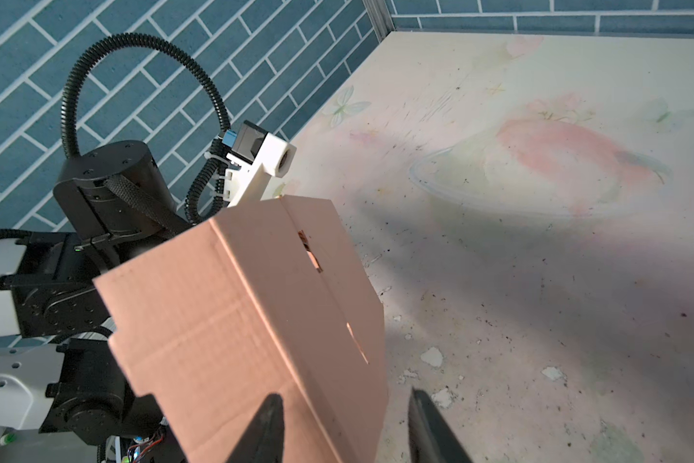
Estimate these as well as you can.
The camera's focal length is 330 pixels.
remaining fingertip advance to the paper box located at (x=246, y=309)?
a: 3 cm b: 2 cm
b: 2 cm
How far should the hand move laterally to line up with the paper box?
a: left 3 cm b: right 3 cm
a: left 3 cm
